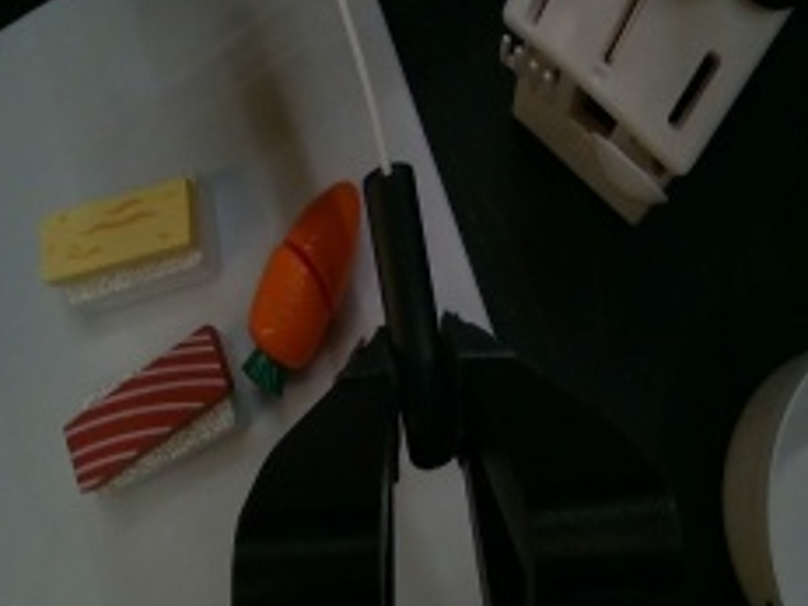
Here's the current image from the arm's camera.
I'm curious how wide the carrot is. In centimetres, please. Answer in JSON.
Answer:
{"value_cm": 3.4}
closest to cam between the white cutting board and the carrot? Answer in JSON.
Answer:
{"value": "carrot"}
